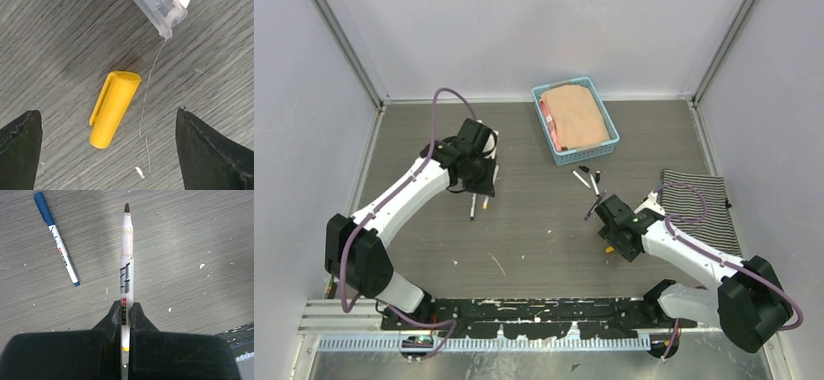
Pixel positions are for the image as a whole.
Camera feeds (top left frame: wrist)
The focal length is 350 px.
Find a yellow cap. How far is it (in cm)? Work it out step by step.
Pixel: (114, 109)
Edge pixels: (96, 100), (124, 114)
Span in the image = sqrt((124 - 96)**2 + (114 - 100)**2) = 31 px
Physical span ~ 1.5 cm
Distance from the camera = focal length * physical span / span in the image = 350 * 1.5 / 31 = 16.9 cm
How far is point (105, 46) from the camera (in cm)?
16.0
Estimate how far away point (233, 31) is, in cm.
14.9
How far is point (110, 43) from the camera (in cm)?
15.9
